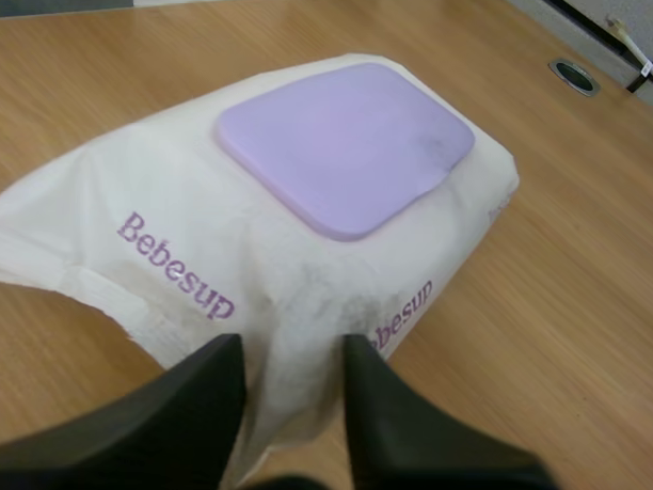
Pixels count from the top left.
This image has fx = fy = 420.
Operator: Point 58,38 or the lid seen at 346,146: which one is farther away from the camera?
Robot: Point 58,38.
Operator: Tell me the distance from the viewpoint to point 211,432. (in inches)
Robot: 3.7 inches.
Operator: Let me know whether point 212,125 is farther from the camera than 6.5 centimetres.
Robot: Yes.
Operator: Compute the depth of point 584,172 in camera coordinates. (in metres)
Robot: 0.378 metres.
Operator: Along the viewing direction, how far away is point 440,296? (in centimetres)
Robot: 23.0 centimetres.
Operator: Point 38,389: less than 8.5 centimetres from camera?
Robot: No.
